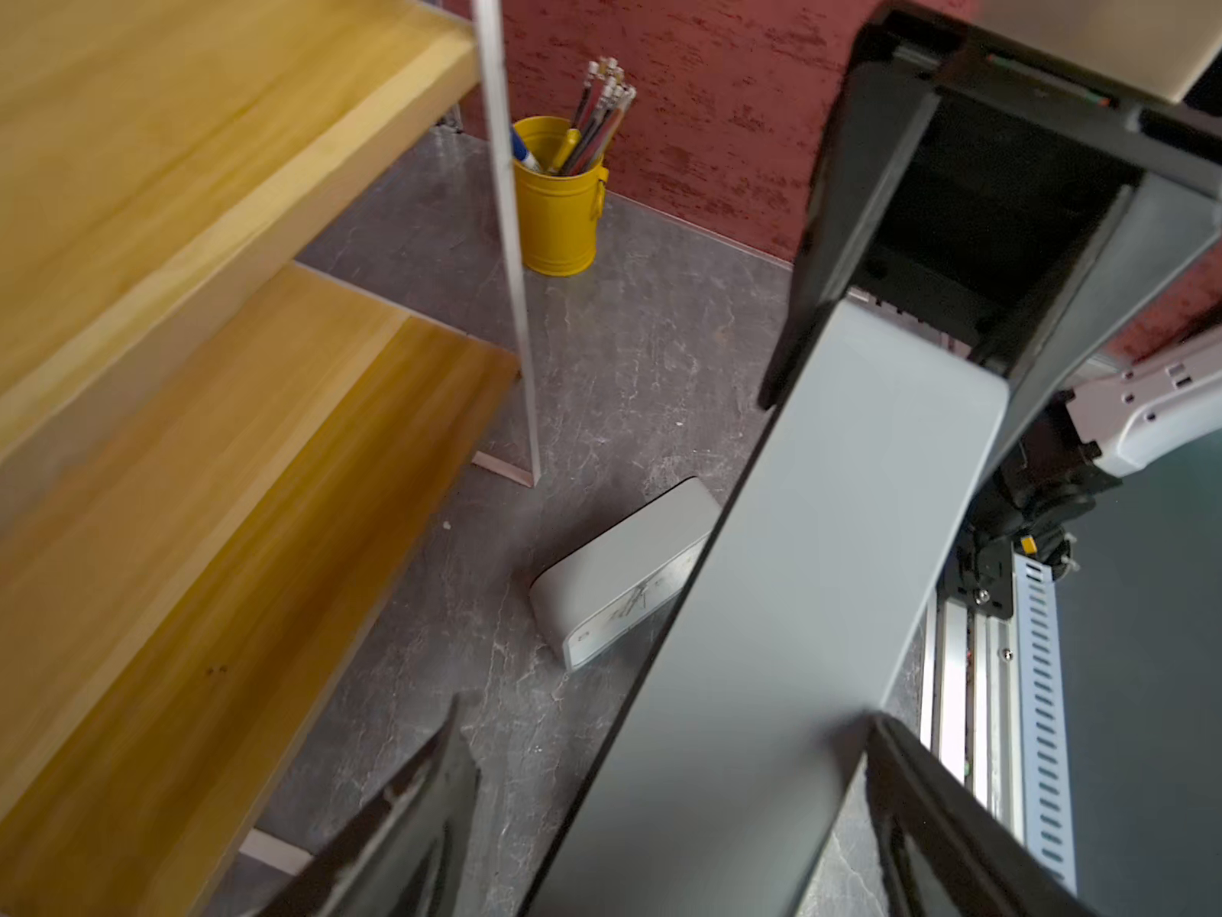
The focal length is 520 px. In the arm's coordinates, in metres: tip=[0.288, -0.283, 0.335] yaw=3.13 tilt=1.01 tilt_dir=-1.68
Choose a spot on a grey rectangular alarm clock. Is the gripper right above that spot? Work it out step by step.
Grey rectangular alarm clock: pixel (609, 584)
Where the gripper would land: (669, 746)
Offset right in the picture ≈ -0.004 m
Offset up in the picture ≈ 0.096 m
Picture right, in the arm's axes = (cos(yaw), sin(yaw)) = (cos(3.13), sin(3.13)) = (-1.000, 0.012)
Picture up, in the arm's axes = (-sin(yaw), cos(yaw)) = (-0.012, -1.000)
Move = offset right · picture right + offset up · picture up = -0.004 · (-1.000, 0.012) + 0.096 · (-0.012, -1.000) = (0.003, -0.096) m
New position = tip + move = (0.288, -0.283) + (0.003, -0.096) = (0.291, -0.379) m
Length of the move = √(0.003² + (-0.096)²) = 0.096 m
Lined up (within 0.02 m)? 0.096 ≥ 0.02, so no
